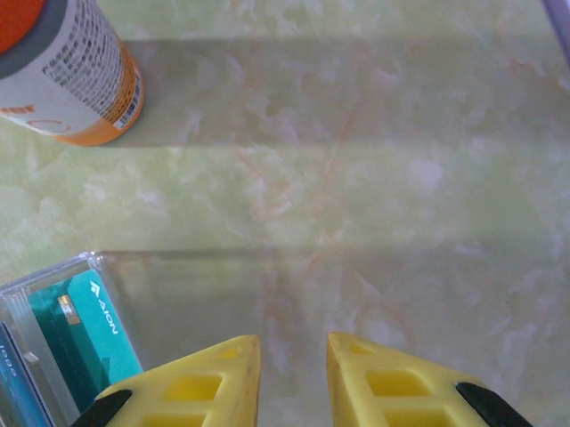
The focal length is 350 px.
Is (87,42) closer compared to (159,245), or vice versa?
(87,42)

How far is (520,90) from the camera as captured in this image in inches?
8.20

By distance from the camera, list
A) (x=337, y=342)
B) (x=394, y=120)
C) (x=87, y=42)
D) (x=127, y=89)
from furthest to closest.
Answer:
(x=394, y=120) > (x=127, y=89) > (x=87, y=42) > (x=337, y=342)

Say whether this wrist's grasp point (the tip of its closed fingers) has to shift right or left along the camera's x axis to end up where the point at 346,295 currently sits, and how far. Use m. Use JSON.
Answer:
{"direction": "right", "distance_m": 0.030}

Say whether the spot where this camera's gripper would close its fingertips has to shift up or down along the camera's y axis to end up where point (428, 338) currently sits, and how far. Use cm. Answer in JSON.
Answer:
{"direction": "down", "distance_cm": 3.5}

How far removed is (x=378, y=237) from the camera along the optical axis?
7.61 inches

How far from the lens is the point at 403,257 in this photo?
0.196m

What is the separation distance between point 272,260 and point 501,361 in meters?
0.153

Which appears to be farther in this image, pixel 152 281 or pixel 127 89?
pixel 152 281

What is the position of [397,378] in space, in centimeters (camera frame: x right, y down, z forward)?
(2.3, 3.4, 7.1)

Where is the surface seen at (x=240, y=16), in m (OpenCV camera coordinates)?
(-0.025, -0.104, 0.180)

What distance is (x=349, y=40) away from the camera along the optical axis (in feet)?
0.624

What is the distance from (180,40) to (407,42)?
0.410 ft

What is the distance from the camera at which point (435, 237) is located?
0.199 meters

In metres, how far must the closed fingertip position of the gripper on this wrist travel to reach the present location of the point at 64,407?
0.086

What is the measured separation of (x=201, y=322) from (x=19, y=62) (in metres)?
0.133

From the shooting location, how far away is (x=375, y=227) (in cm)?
19.3

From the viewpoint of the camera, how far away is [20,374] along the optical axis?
0.374 ft

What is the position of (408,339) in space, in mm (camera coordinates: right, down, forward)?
(69, 72, 197)

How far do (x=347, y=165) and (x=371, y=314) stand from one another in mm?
84

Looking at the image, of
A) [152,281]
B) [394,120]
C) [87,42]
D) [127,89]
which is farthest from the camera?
[394,120]

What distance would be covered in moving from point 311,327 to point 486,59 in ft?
0.615

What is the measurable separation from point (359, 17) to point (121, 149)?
0.479 feet

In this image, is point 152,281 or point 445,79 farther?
point 445,79

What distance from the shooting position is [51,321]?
11.6cm

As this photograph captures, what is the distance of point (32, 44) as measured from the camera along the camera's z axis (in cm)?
8.5

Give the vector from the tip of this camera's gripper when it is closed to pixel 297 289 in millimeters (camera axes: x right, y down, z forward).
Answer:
(3, 4, 93)
